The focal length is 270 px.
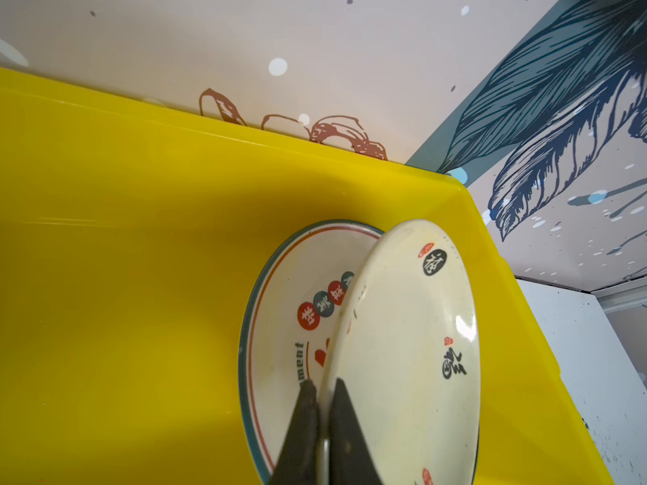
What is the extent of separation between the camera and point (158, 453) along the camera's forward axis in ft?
0.490

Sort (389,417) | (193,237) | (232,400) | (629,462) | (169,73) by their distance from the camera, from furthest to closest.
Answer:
(629,462) > (193,237) > (232,400) > (169,73) > (389,417)

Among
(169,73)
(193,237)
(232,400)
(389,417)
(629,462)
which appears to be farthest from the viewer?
(629,462)

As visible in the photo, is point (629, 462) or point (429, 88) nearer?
point (429, 88)

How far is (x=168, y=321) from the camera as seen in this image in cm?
17.7

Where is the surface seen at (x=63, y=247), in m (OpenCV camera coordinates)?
(-0.159, 0.003, 0.165)

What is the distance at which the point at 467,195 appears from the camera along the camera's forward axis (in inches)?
10.06

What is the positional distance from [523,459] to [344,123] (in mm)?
268

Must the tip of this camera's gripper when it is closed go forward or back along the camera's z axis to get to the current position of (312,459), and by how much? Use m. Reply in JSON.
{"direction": "back", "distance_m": 0.030}

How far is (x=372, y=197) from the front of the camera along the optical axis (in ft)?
0.755

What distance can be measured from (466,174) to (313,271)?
0.596 feet

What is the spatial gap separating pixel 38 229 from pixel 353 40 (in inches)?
8.44

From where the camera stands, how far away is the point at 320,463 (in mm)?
70

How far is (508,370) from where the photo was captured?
22.1 centimetres

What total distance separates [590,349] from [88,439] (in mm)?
647

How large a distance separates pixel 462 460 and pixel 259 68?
249 mm

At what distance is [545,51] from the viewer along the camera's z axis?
0.173 meters

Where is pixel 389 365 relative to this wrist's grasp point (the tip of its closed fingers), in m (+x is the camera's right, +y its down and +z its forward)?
(0.035, 0.009, 0.043)

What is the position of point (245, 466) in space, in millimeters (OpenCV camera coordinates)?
(-47, 125, 166)

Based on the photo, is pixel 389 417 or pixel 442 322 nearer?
pixel 389 417

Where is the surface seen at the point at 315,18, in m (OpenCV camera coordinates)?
(-0.004, -0.112, 0.143)

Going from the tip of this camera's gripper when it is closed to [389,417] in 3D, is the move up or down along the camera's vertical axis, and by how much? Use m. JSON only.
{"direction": "down", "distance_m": 0.028}

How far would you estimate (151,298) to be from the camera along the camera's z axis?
178mm

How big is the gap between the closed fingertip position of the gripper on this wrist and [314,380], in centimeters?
6.8

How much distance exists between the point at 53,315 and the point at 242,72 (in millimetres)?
168

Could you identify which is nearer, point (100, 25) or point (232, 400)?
point (100, 25)

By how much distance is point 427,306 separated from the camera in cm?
17.0
